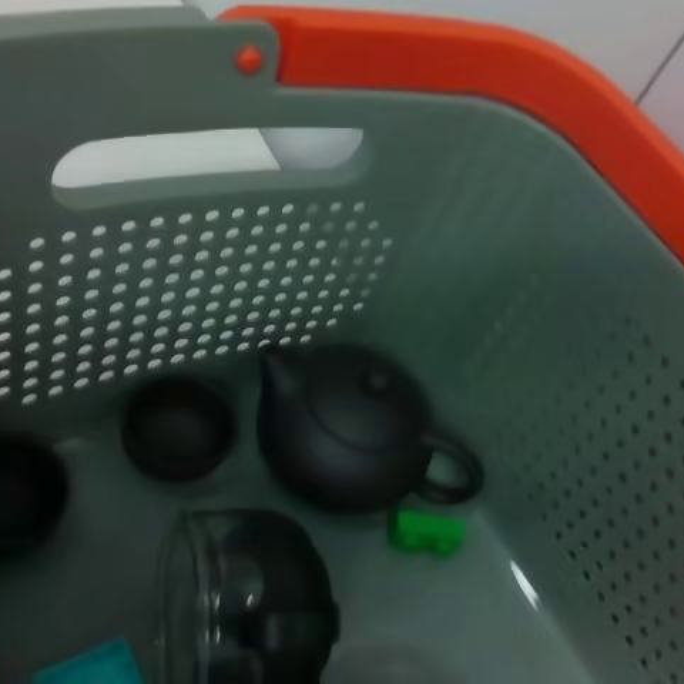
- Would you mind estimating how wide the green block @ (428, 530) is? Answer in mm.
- 17 millimetres
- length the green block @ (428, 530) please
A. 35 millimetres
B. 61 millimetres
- A
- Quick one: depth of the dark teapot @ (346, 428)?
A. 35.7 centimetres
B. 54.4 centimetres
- A
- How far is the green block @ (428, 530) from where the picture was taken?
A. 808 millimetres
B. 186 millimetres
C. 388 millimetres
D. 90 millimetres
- C
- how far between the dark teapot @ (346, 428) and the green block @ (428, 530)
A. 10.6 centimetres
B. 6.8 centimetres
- B
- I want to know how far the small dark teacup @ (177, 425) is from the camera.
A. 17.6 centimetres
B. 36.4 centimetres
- B
